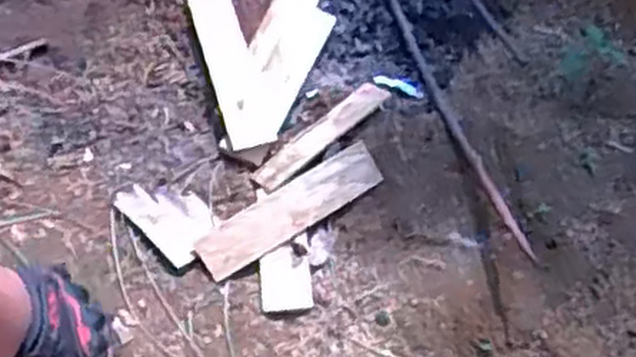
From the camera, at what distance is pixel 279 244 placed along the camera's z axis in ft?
5.50

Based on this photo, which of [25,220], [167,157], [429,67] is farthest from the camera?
[429,67]

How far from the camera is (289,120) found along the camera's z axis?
1825 mm

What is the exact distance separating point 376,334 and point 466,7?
85.0 cm

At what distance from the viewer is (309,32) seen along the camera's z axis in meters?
1.92

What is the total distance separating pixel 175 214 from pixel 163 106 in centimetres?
25.5

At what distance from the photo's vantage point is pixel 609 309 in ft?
5.24

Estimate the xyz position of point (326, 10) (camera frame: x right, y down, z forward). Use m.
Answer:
(0.018, -0.363, 1.944)

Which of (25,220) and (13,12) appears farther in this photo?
(13,12)

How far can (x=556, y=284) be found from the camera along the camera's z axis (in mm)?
1618

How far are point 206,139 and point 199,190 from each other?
0.13m

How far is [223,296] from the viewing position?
63.57 inches

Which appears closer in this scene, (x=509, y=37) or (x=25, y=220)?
(x=25, y=220)

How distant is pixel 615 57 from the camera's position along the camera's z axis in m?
2.00

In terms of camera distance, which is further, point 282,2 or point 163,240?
point 282,2

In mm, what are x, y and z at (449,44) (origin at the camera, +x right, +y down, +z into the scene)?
(289, -294, 1986)

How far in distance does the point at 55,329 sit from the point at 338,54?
4.598 feet

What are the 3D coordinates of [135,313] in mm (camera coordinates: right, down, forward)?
(-319, 235, 1541)

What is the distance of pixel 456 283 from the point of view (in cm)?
164.4

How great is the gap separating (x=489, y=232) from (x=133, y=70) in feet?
2.59

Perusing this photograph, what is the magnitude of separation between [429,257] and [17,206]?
75.9cm

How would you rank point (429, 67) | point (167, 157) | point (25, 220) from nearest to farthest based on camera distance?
1. point (25, 220)
2. point (167, 157)
3. point (429, 67)

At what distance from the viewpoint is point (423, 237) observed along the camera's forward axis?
1.68 metres
